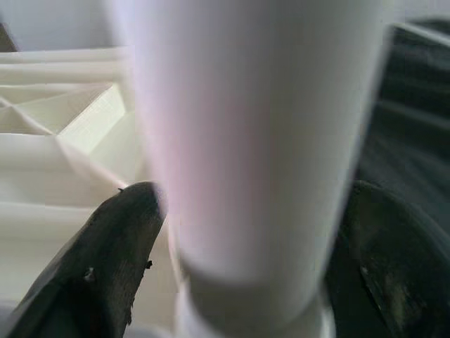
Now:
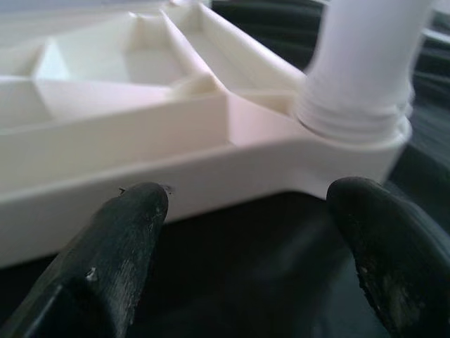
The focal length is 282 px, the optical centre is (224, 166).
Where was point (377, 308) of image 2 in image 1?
on the gripper
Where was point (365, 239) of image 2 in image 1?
on the gripper
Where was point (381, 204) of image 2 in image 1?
on the gripper
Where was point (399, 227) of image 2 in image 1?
on the gripper
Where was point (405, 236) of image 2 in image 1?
on the gripper
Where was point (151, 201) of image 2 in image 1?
on the gripper
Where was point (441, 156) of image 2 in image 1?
out of view
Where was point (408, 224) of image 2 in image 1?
on the gripper
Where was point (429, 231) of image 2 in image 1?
on the gripper
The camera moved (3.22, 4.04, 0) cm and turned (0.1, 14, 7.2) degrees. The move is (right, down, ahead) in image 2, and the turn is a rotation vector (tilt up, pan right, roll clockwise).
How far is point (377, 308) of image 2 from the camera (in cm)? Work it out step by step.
Match in image 1: it moves with the camera, so can't triangulate
Depth ≈ 7.2 cm
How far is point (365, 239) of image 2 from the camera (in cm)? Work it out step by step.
Match in image 1: it moves with the camera, so can't triangulate
Depth ≈ 7.5 cm
